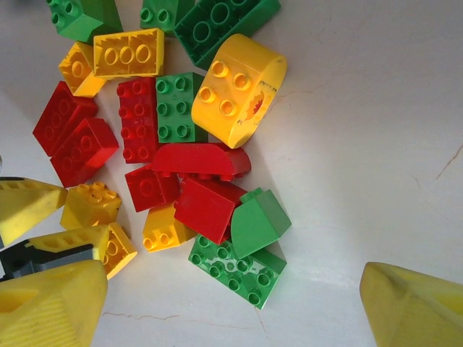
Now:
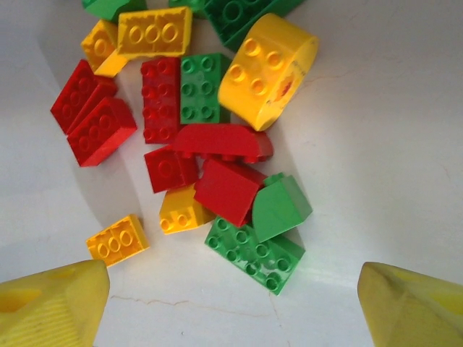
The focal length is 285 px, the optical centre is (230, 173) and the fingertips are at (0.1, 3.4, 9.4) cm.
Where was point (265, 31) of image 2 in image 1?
[232, 53]
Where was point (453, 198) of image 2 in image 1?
[425, 206]
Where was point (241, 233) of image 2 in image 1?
[222, 249]
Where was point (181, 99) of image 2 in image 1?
[157, 119]
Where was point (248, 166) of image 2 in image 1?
[227, 183]
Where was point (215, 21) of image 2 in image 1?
[186, 41]
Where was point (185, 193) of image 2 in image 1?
[166, 211]
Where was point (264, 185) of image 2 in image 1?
[241, 202]
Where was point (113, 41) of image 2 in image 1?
[89, 63]
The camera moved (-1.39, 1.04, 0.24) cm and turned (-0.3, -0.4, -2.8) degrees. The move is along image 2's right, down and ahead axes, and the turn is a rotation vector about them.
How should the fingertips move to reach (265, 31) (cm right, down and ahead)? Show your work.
Same point in image 1: (232, 53)
Lens distortion: small
Corrected for the turn = (232, 53) rotated by (0.3, 0.4, 2.8) degrees = (240, 52)
Shift in x = 240 - 265 = -25 px
Pixels from centre = 240 - 230 = 10 px
Depth = (focal length · move right - pixels from centre · move ahead) / shift = (285 · (-1.39) - 10 · 0.24) / (-25) = (-396.15 - 2.4) / (-25) = -398.55 / (-25) = 15.9 cm
Right of the camera = (x - centre x) · depth / focal length = (265 - 230) · 15.9 / 285 = 2.0 cm
Down from the camera = (y - centre y) · depth / focal length = (31 - 173) · 15.9 / 285 = -7.9 cm
Offset = (right, down, depth) - fingertips = (2.0, -7.9, 15.9) - (0.1, 3.4, 9.4) = (1.9, -11.3, 6.5) cm
Would the fingertips close on that exact spot? no
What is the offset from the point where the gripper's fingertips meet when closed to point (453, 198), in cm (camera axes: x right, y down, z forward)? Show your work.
Same point in image 1: (425, 206)
Lens distortion: small
Corrected for the turn = (425, 206) rotated by (0.3, 0.4, 2.8) degrees = (426, 214)
Shift in x = 426 - 453 = -27 px
Pixels from centre = 426 - 230 = 196 px
Depth = (focal length · move right - pixels from centre · move ahead) / shift = (285 · (-1.39) - 196 · 0.24) / (-27) = (-396.15 - 47.04) / (-27) = -443.19 / (-27) = 16.4 cm
Right of the camera ≈ 13.0 cm
Down from the camera ≈ 1.5 cm
Offset = (right, down, depth) - fingertips = (13.0, 1.5, 16.4) - (0.1, 3.4, 9.4) = (12.9, -1.9, 7.0) cm
Would the fingertips close on that exact spot? no
